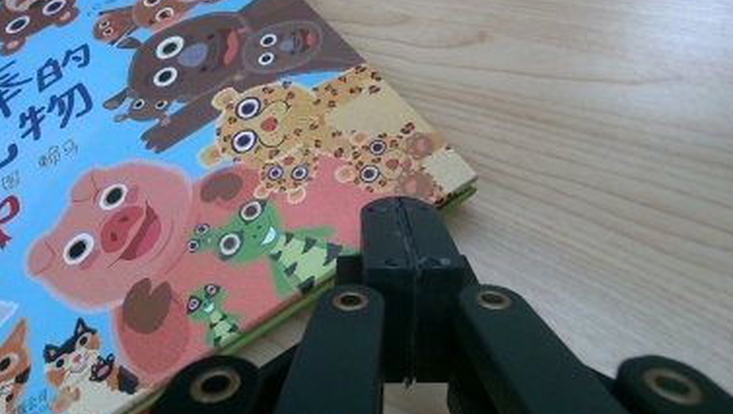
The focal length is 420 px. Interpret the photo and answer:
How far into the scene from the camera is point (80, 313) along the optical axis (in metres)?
0.099

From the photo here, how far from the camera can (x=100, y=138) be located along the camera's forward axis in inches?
5.64

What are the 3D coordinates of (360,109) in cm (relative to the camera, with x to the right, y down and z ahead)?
(-0.2, -2.8, 12.4)

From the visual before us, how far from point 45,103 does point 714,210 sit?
230 millimetres

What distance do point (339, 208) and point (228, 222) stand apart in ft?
0.091

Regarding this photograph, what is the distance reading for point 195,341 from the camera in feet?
0.306

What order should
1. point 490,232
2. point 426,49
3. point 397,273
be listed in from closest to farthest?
point 397,273, point 490,232, point 426,49

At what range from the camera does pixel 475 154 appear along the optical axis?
0.141 metres

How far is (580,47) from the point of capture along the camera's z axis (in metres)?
0.153

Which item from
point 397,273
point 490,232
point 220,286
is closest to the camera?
point 397,273

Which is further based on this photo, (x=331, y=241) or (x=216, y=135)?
(x=216, y=135)

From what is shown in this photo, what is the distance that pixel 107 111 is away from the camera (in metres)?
0.154

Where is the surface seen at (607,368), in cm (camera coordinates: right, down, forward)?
(6.0, 4.0, 10.5)

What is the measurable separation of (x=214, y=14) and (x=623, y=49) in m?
0.160

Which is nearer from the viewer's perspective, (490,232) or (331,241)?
(331,241)

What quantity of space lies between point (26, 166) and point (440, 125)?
0.468 ft

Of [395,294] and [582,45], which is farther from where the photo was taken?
[582,45]

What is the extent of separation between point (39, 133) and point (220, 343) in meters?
0.120

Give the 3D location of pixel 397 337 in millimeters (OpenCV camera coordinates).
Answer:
(5, 23, 75)

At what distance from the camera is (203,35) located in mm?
170

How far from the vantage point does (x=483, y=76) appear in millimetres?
156

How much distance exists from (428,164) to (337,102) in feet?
0.127

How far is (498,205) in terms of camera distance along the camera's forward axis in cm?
13.1
